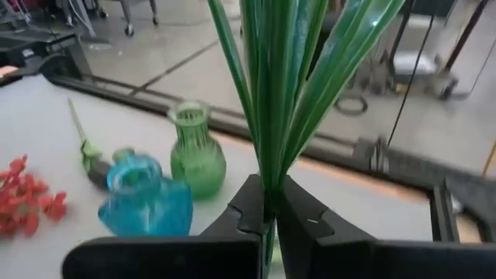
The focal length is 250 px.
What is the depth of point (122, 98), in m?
0.547
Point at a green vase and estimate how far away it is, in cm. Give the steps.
Position in the image: (197, 155)
Edge pixels: (172, 151), (221, 149)
Size in pixels = √((221 - 172)² + (151 - 149)²) = 49 px
Physical size ≈ 6.3 cm
Depth = focal length · physical size / size in pixels = 250 · 6.3 / 49 = 32.1 cm
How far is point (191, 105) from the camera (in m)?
0.304
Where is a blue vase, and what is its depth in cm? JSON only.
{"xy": [147, 209], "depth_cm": 22.8}
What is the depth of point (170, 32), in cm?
372.7
